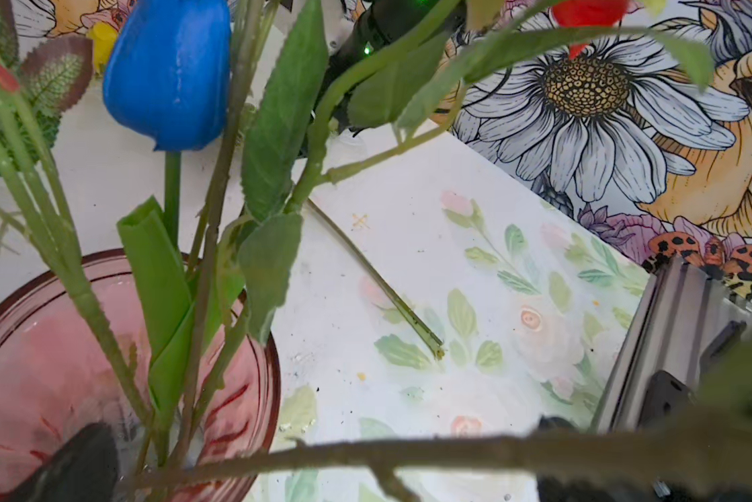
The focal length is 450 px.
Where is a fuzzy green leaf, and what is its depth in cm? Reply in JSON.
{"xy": [269, 252], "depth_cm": 12.0}
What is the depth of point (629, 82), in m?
0.573
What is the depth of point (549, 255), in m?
0.552
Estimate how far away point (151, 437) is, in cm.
18.3
